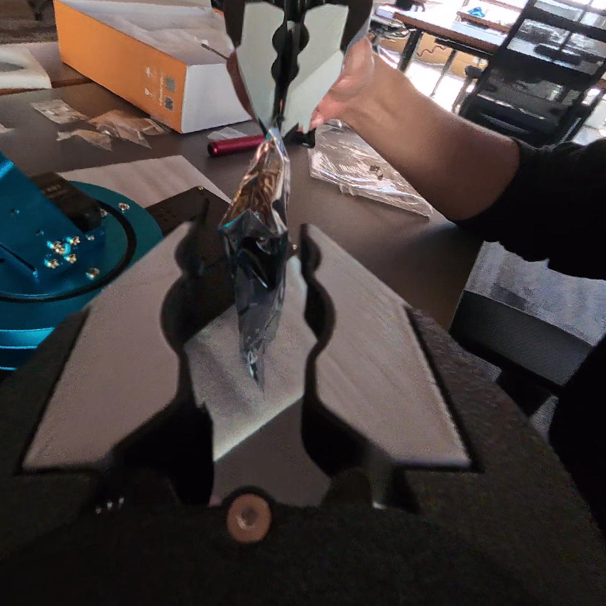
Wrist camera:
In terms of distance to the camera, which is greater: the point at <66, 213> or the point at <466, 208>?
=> the point at <466, 208>
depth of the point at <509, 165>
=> 0.428m
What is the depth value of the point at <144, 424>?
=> 0.067m
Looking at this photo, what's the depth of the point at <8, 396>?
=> 0.068m
